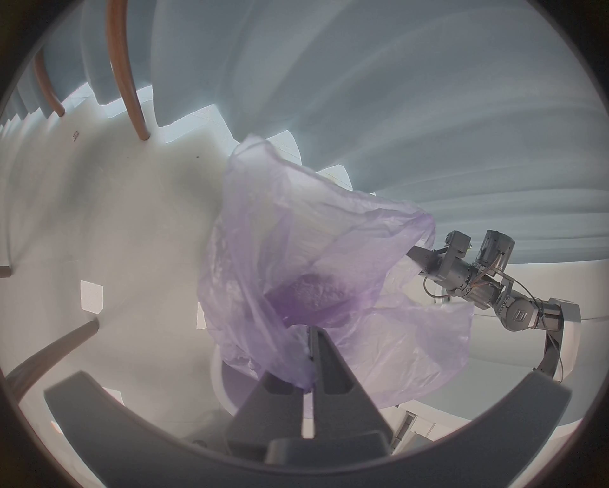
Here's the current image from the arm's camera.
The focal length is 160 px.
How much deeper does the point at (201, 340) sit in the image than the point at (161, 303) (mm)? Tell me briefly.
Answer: 41 millimetres behind.
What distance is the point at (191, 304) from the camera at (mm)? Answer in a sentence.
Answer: That's 304 millimetres.
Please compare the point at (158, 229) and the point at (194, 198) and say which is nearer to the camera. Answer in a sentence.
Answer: The point at (158, 229) is closest.
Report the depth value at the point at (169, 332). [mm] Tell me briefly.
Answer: 270 millimetres, roughly.
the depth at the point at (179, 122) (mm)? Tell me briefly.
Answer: 277 millimetres, roughly.
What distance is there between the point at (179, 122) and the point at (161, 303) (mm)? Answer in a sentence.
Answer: My estimate is 416 millimetres.
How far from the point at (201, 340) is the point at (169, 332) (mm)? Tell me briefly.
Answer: Around 76 millimetres.
